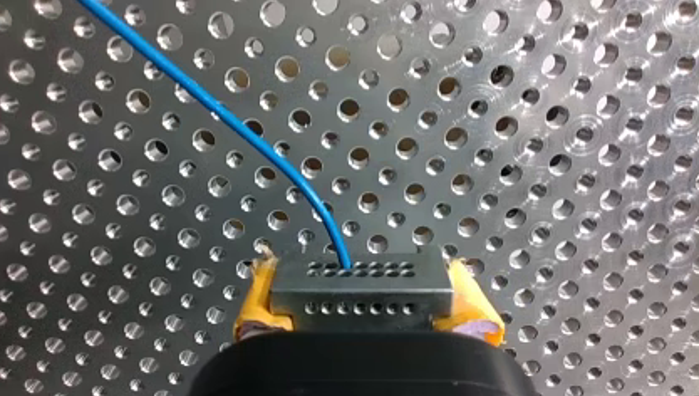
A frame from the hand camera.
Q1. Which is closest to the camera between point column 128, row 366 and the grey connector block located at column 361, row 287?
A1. It looks like the grey connector block located at column 361, row 287 is nearer.

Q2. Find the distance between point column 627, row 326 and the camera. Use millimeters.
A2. 234 mm.

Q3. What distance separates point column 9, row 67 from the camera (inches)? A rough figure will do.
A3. Around 8 in.

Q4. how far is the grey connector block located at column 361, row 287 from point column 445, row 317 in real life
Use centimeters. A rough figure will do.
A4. Approximately 2 cm.

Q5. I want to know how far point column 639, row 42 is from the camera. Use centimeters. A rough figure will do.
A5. Its depth is about 19 cm.

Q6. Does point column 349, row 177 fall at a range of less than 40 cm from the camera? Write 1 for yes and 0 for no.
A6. 1

